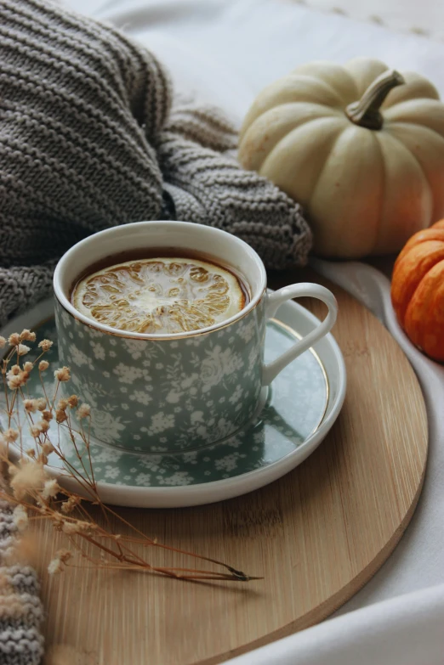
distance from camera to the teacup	39 centimetres
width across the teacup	9 centimetres
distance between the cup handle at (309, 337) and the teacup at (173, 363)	7 centimetres
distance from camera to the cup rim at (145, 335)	39 centimetres
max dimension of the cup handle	4 centimetres
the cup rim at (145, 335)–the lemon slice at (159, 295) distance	4 centimetres
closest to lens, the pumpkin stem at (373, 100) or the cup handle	the cup handle
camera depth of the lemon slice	43 centimetres
